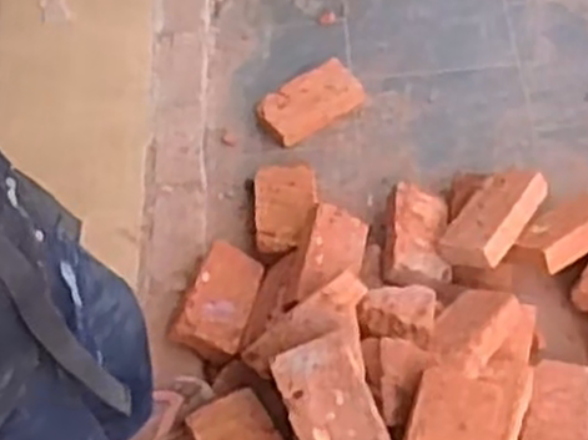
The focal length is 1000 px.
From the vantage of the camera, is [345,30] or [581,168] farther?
[345,30]

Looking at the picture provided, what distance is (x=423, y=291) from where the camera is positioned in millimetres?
1468

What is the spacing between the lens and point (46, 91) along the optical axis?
1795 millimetres

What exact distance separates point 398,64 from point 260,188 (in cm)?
39.8

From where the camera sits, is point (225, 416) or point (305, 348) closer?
point (305, 348)

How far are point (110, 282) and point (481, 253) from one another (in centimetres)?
68.8

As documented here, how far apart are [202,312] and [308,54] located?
1.963 feet

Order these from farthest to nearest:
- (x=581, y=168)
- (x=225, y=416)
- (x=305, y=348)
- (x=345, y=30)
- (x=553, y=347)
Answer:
(x=345, y=30)
(x=581, y=168)
(x=553, y=347)
(x=225, y=416)
(x=305, y=348)

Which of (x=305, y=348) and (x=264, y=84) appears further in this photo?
(x=264, y=84)

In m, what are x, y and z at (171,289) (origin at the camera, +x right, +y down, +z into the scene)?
(-0.197, 0.113, 1.619)

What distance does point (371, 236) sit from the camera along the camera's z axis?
1.665 metres

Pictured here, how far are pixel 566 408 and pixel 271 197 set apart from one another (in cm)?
57.4

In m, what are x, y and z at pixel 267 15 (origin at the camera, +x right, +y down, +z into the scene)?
(-0.051, -0.400, 1.944)

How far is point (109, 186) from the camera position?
1702mm

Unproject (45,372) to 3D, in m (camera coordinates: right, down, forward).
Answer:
(-0.181, 0.111, 0.736)

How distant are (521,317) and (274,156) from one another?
53.1 cm

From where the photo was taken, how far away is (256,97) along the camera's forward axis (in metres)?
1.845

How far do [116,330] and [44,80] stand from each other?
888mm

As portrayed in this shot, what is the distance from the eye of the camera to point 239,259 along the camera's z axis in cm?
160.3

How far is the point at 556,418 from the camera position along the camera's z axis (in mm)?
1446

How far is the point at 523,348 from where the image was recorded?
1503 mm

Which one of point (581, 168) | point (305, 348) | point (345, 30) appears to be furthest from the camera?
point (345, 30)

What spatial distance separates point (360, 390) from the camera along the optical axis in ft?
4.104
